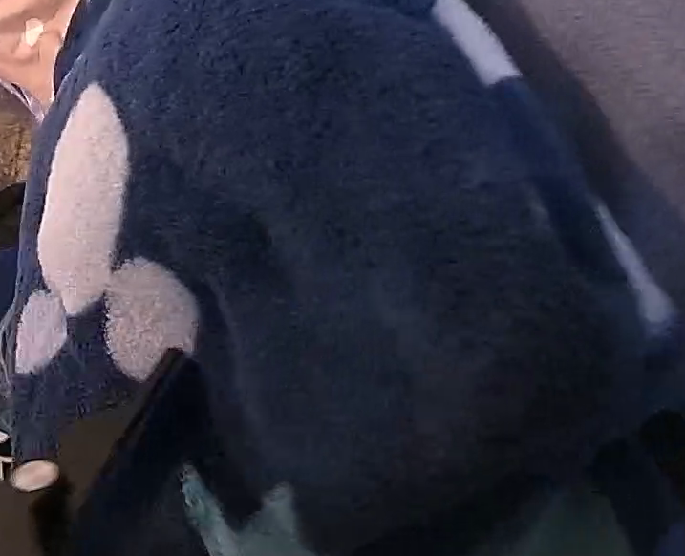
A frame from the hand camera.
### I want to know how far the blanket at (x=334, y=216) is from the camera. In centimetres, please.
9.8 cm

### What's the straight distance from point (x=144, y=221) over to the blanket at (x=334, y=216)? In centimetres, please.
4.0 cm

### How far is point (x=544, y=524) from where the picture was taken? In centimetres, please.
10.9 cm

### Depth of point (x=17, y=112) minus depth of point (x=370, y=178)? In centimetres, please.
121.4 cm

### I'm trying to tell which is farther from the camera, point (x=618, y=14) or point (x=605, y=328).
point (x=618, y=14)

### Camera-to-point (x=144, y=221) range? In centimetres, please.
11.1 cm

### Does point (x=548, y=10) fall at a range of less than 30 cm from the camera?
yes

